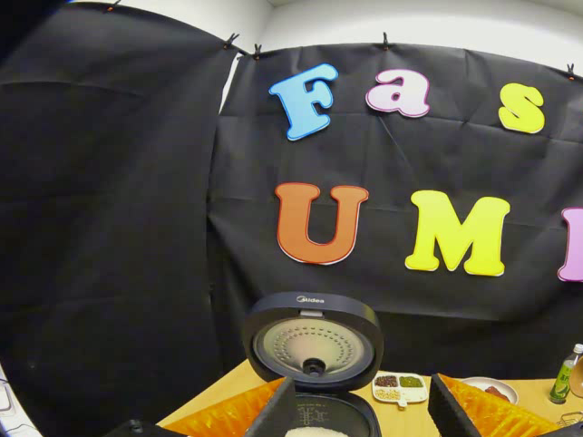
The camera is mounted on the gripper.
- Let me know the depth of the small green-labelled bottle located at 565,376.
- roughly 37 cm
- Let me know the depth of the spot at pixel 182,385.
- roughly 96 cm
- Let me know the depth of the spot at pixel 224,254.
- roughly 112 cm
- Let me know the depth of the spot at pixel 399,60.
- roughly 93 cm
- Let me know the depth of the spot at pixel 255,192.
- roughly 110 cm
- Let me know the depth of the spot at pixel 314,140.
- roughly 106 cm
